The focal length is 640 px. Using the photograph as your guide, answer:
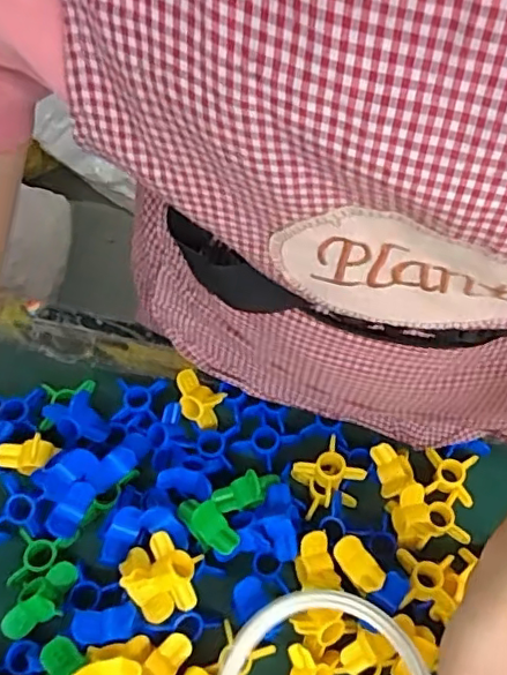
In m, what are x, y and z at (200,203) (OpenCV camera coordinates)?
(-0.019, -0.051, 0.256)

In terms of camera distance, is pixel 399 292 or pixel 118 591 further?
pixel 118 591

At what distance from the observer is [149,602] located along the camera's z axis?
1.468ft

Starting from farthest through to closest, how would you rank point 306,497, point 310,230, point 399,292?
point 306,497, point 399,292, point 310,230

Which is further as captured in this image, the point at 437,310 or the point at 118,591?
the point at 118,591

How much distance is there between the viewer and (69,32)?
0.711ft

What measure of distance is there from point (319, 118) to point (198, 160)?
6.0cm

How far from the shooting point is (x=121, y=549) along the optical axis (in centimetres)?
46.5

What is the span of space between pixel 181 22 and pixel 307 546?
1.198ft

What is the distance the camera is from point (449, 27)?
16.1 cm

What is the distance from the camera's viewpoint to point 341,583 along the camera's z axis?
441mm

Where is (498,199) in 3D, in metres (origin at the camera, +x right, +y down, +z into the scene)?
(0.073, -0.041, 0.185)

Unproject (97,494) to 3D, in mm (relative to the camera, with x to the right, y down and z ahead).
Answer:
(-112, 116, 487)

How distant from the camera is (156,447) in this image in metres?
0.518

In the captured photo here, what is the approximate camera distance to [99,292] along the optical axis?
4.768 ft

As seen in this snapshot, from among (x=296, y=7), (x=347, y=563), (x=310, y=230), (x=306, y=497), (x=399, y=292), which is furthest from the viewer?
(x=306, y=497)

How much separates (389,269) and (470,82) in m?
0.104

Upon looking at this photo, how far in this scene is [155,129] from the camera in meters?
0.226

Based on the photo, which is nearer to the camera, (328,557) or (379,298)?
(379,298)

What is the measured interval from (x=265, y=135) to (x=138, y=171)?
66 millimetres

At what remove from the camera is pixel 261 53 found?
180 mm

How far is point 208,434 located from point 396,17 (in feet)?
1.297

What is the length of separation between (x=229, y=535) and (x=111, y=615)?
9.1 cm
